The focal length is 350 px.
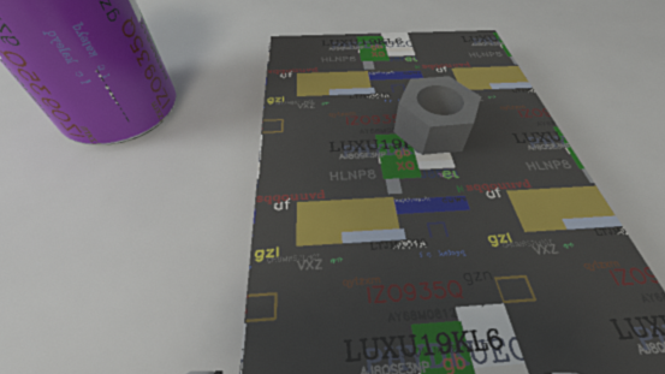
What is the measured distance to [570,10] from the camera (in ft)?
1.079

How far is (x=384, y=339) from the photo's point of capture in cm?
12.9

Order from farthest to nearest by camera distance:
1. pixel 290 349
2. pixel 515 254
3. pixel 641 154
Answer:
pixel 641 154 > pixel 515 254 > pixel 290 349

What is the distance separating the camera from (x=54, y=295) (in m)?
0.165

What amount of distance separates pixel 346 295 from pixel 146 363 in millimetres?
88

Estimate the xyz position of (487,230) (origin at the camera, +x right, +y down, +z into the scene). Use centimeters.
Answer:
(7.1, 2.0, 15.7)

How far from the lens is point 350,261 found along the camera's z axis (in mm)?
148

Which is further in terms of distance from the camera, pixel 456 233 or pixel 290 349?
pixel 456 233

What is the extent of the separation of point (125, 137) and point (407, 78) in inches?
7.07

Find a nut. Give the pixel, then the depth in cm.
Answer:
[431, 126], 16.9 cm

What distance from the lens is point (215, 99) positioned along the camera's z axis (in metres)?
0.251

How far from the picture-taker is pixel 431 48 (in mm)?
248

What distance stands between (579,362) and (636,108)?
210 millimetres

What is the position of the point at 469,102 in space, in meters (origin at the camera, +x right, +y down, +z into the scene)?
(0.071, -0.044, 0.180)

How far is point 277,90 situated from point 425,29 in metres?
0.166

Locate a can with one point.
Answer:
(73, 51)

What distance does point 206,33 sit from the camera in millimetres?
305

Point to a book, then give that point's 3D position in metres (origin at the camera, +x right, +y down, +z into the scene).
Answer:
[440,245], at (0.048, 0.026, 0.152)

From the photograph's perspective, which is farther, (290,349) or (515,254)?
(515,254)

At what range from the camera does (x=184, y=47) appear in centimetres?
29.1
